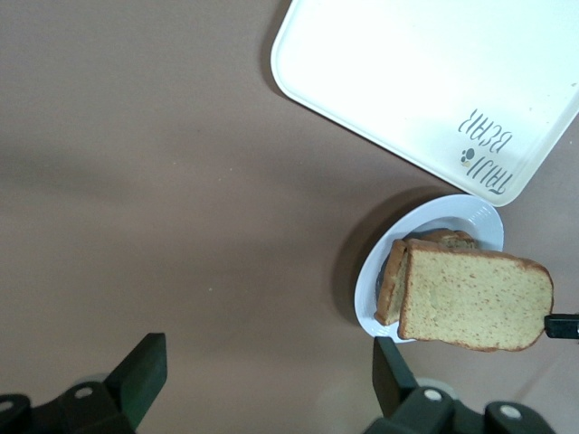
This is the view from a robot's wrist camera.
**Question:** Point to the held slice, then give the depth in cm. Answer in JSON.
**Answer:** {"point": [475, 298], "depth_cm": 38.9}

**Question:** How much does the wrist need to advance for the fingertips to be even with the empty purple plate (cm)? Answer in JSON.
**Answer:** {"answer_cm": null}

**Question:** At which pixel can you see the plate, and how far away, in cm? Answer in JSON.
**Answer:** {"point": [461, 213], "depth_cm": 41.7}

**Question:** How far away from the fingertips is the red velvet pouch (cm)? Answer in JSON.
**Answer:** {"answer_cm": null}

